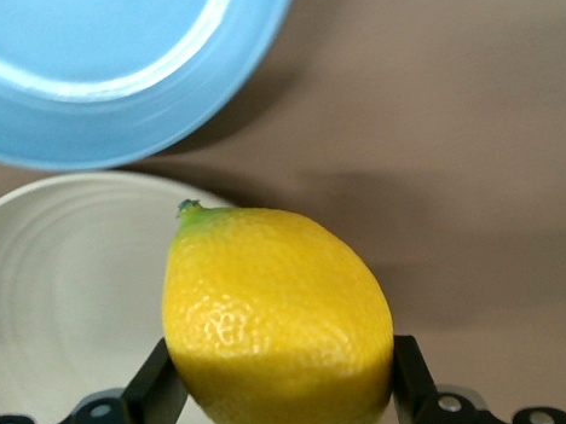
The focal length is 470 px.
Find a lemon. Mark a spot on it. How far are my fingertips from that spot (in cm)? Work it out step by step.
Where the fingertips would meet: pixel (289, 350), depth ≈ 16.4 cm
Lemon: pixel (277, 320), depth ≈ 11.5 cm
Forward = object depth − fingertip depth = 11.5 − 16.4 = -4.9 cm
Right of the fingertips ≈ 0.0 cm
Down from the fingertips ≈ -2.5 cm
Straight-line distance = √(forward² + right² + down²) = √((-4.9)² + 0.0² + (-2.5)²) = 5.5 cm
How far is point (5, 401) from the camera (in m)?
0.225
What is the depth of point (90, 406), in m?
0.110
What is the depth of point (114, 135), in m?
0.173
